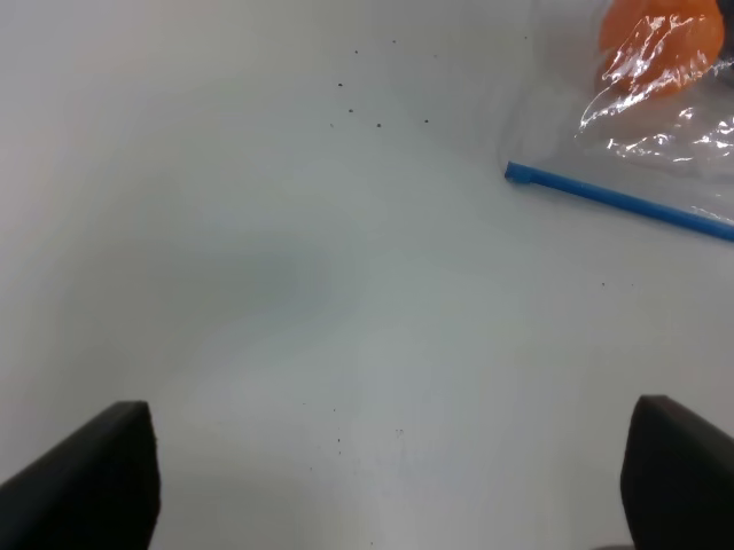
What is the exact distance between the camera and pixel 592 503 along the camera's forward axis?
0.353 meters

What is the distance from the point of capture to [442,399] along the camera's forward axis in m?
0.381

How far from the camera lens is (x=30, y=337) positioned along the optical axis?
1.306 ft

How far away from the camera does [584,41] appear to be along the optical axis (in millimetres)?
538

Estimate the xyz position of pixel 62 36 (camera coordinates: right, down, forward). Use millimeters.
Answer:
(-232, -182, 525)

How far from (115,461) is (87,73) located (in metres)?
0.470

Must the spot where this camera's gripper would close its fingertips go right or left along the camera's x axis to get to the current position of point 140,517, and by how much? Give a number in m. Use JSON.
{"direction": "left", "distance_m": 0.038}

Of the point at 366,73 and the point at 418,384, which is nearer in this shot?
the point at 418,384

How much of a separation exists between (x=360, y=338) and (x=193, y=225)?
5.30 inches

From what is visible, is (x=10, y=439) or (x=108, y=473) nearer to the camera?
(x=108, y=473)

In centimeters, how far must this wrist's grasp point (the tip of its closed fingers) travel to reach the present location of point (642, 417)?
4.2

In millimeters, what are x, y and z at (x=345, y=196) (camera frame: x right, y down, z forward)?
(-18, -55, 460)

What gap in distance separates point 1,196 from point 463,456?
1.092 feet

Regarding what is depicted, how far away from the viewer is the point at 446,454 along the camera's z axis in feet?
1.195

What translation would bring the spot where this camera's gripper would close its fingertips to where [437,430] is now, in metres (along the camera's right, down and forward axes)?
(0.031, 0.050, 0.247)

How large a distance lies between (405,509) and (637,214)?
0.823ft

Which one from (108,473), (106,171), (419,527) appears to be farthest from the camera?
(106,171)

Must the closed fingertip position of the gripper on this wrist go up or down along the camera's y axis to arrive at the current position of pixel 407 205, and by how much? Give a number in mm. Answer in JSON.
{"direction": "up", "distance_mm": 79}

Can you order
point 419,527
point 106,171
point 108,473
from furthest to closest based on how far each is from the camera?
point 106,171 → point 419,527 → point 108,473

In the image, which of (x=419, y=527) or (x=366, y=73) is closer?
(x=419, y=527)

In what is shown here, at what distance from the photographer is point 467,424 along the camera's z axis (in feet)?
1.223

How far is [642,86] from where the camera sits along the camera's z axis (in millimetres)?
499

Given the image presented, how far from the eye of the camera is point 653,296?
16.69 inches

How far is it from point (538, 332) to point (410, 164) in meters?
0.149

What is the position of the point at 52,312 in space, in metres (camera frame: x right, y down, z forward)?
(-0.187, 0.019, 0.408)

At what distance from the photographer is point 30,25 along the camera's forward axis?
529 mm

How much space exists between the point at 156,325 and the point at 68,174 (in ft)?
0.441
